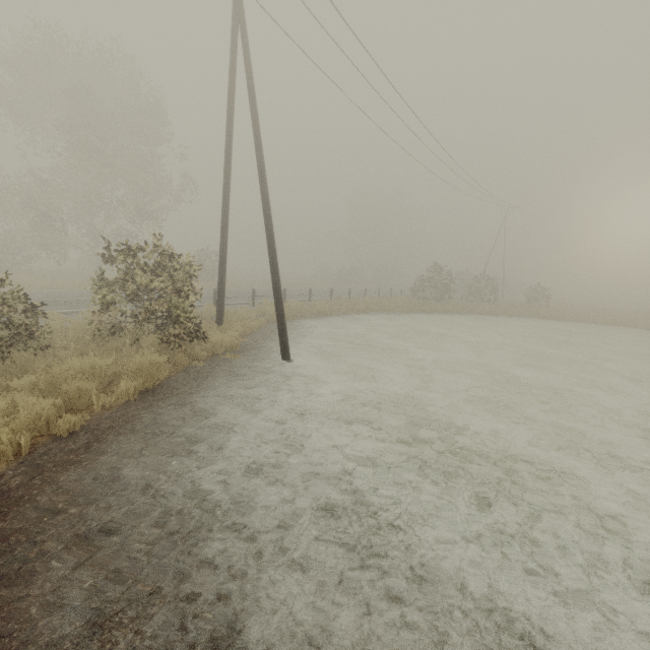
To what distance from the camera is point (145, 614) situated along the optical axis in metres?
2.62

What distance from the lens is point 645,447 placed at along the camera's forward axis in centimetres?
650

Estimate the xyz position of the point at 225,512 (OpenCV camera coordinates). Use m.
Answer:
(-1.15, 2.18, 3.78)

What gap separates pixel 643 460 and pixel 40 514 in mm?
9256

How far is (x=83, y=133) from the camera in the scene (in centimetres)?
2280

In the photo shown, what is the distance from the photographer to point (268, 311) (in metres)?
16.2

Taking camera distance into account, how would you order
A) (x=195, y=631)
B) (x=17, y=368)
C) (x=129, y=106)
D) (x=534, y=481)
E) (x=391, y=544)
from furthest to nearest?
1. (x=129, y=106)
2. (x=17, y=368)
3. (x=534, y=481)
4. (x=391, y=544)
5. (x=195, y=631)

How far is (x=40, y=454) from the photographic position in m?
4.42

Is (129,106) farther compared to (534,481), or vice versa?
(129,106)

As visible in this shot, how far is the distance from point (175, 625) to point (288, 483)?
6.39ft

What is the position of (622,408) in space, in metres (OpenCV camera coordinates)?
(7.77, 2.19, 8.50)

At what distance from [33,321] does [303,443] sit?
22.4 ft

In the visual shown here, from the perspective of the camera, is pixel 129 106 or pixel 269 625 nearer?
pixel 269 625

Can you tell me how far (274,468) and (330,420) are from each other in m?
1.85

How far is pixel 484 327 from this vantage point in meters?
20.5

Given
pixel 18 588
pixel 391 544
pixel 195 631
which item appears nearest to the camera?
pixel 195 631

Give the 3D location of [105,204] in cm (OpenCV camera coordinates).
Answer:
(-1782, -976, 2634)

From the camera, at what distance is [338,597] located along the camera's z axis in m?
2.93

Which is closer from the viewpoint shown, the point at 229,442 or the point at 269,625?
the point at 269,625

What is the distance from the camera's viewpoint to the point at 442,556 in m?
3.49

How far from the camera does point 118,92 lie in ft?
81.5

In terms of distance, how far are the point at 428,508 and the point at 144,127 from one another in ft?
108

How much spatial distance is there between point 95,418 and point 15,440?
3.47ft
